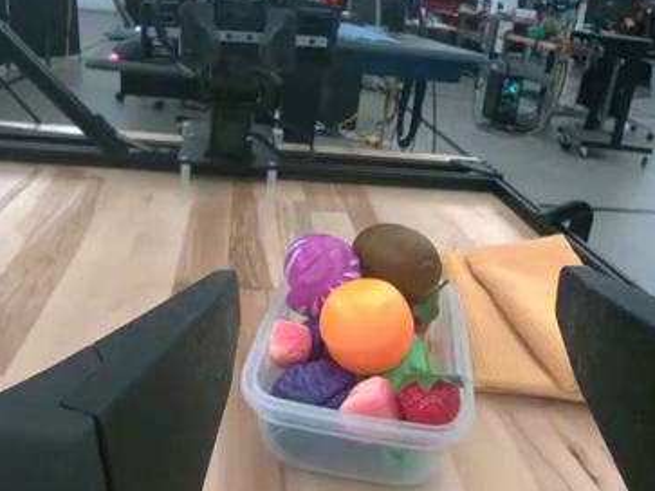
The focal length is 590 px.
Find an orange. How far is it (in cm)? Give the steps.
Location: (365, 320)
Opposite edges: (320, 326), (412, 326)
Size in the image = 412 − 320 = 92 px
Real size ≈ 5.1 cm
Distance from the camera = focal length × real size ÷ size in the image = 590 × 5.1 ÷ 92 = 32.7 cm
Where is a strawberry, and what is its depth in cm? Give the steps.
Location: (428, 403)
Opposite edges: (397, 402), (461, 402)
Size in the image = 461 − 397 = 64 px
Real size ≈ 3.1 cm
Distance from the camera = focal length × real size ÷ size in the image = 590 × 3.1 ÷ 64 = 28.6 cm
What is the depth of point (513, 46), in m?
5.233
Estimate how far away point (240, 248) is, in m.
0.562
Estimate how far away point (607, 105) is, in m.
4.854
